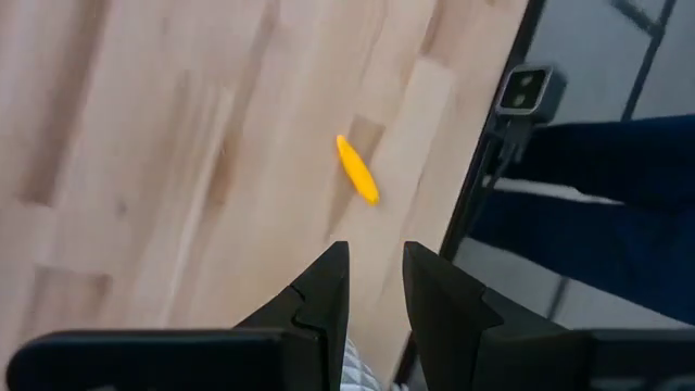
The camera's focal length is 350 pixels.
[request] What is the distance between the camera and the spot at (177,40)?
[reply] 24.8 centimetres.
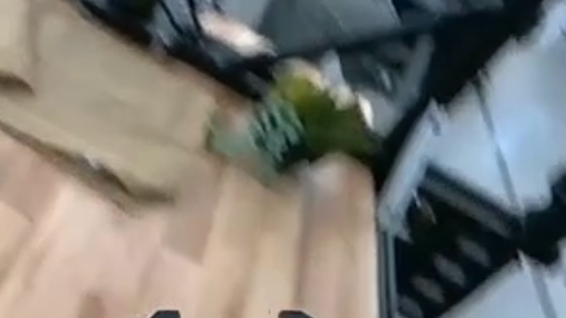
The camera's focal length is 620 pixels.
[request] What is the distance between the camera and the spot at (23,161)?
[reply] 50.4 centimetres.
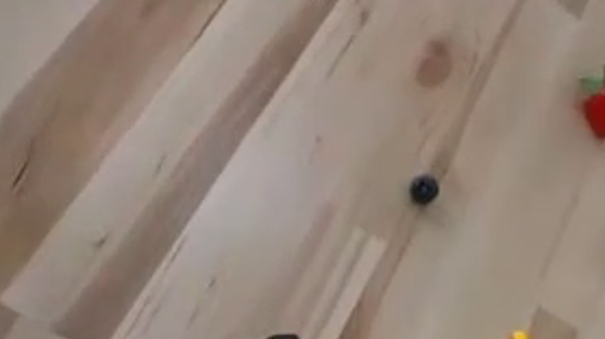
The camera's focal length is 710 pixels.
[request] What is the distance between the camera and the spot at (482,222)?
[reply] 39.3 centimetres.
